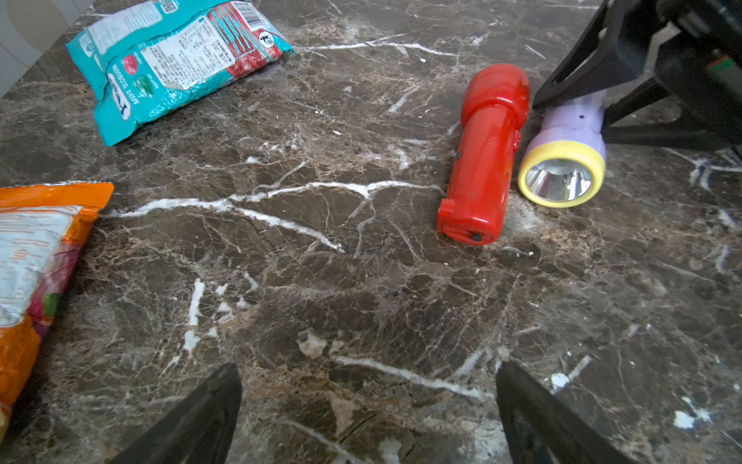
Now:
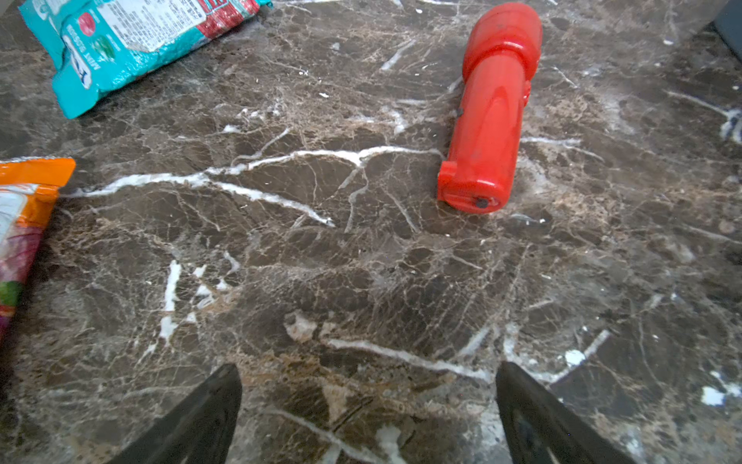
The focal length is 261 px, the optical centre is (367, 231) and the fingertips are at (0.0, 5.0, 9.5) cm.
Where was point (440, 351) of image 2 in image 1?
[438, 370]
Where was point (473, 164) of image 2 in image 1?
[469, 202]
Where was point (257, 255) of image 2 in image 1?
[274, 276]
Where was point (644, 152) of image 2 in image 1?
[622, 194]
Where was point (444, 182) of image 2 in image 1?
[443, 217]
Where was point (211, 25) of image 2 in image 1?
[238, 67]
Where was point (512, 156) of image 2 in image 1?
[503, 196]
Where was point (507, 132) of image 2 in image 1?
[498, 175]
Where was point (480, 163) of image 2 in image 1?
[475, 202]
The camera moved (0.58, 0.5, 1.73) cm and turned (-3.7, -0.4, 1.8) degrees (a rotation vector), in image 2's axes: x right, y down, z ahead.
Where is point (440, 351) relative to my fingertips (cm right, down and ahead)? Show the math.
Match in image 1: (438, 370)
Lens distortion: small
Corrected for the turn = (438, 370) rotated by (3.7, 0.4, -1.8) degrees = (442, 347)
Shift in y = 347 - 351 = -4 px, too small to triangulate
Depth ≈ 13.0 cm
Right of the camera ≈ 3.6 cm
Down from the camera ≈ 5.6 cm
From the fingertips = (right, down, depth) - fingertips = (3.6, 5.6, 13.0) - (0.0, 5.0, 9.5) = (3.6, 0.6, 3.5) cm
Between the fingers? no
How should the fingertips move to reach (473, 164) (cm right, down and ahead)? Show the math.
Match in image 1: (469, 202)
Lens distortion: small, but non-square pixels can throw off triangulation
Depth ≈ 13.3 cm
Right of the camera ≈ 5.4 cm
Down from the camera ≈ -3.2 cm
From the fingertips = (right, down, depth) - fingertips = (5.4, -3.2, 13.3) - (0.0, 5.0, 9.5) = (5.4, -8.2, 3.8) cm
Between the fingers? no
